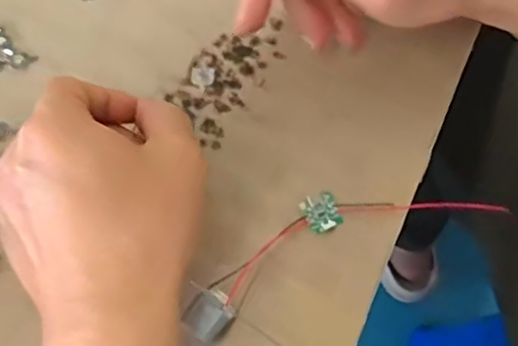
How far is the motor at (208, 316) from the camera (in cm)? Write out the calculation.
Endpoints: (221, 294), (193, 338)
Actual size ≈ 2.5 cm
Size in pixels = √((221 − 193)² + (338 − 294)²) = 52 px
Focal length ≈ 650 px
Depth = focal length × actual size ÷ size in pixels = 650 × 2.5 ÷ 52 = 31.2 cm
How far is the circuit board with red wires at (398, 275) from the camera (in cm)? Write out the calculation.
Endpoints: (207, 286), (508, 211)
Actual size ≈ 15.8 cm
Size in pixels = √((508 − 207)² + (286 − 211)²) = 310 px
Depth = focal length × actual size ÷ size in pixels = 650 × 15.8 ÷ 310 = 33.1 cm
